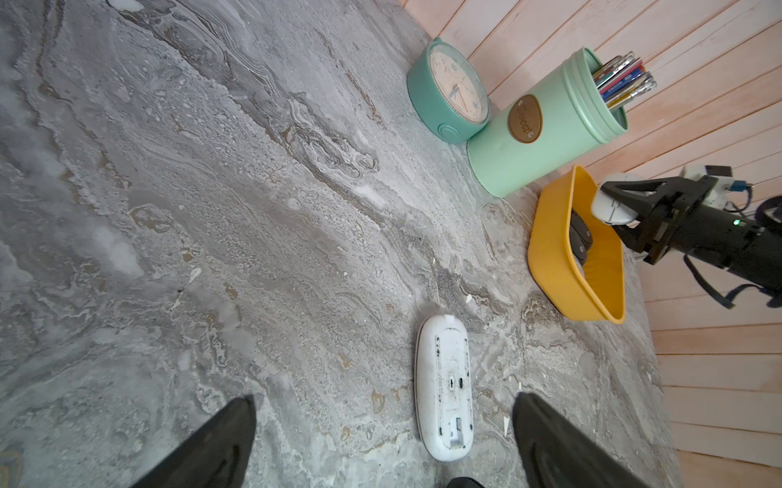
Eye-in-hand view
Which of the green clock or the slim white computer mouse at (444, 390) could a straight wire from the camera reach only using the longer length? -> the green clock
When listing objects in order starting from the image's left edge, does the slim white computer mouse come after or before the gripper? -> after
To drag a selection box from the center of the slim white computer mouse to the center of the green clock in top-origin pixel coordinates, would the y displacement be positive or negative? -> negative
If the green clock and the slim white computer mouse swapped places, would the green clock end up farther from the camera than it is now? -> no
